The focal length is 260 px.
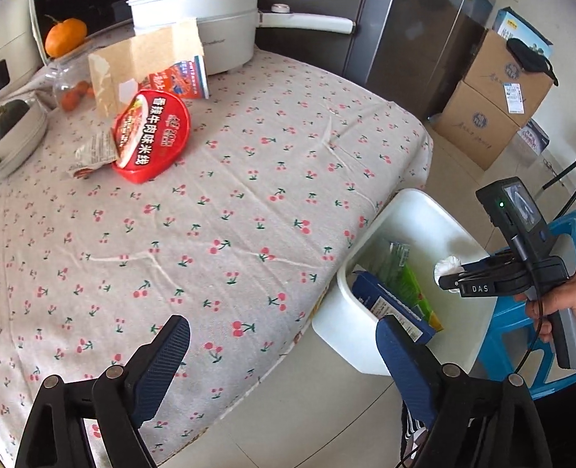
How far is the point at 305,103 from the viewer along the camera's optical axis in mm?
347

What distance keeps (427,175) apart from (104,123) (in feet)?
1.795

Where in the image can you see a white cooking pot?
[201, 14]

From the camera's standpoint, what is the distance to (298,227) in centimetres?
23.1

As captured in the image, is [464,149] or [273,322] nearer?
[273,322]

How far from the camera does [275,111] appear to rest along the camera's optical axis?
1.069 feet

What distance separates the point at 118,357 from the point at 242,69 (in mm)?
473

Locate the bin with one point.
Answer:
(421, 214)

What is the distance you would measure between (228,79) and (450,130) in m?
1.048

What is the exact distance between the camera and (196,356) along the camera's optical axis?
16.1cm

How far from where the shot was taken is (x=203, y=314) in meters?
0.178

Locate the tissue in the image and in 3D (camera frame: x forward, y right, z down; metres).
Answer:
(448, 264), at (0.285, 0.210, 0.037)

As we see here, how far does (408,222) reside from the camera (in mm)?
385

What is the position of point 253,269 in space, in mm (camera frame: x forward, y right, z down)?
(205, -28, 29)

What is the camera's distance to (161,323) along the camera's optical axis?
0.562 feet

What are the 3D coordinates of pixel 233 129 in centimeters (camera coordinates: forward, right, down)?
(29.7, -6.8, -13.2)

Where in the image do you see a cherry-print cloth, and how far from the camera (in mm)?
[209, 218], 228 mm

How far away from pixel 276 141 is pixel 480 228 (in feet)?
2.663

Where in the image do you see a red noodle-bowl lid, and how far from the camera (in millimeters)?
(151, 137), 241 millimeters

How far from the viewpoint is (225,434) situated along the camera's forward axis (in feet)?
1.123

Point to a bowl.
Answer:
(10, 135)

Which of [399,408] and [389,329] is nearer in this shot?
[389,329]
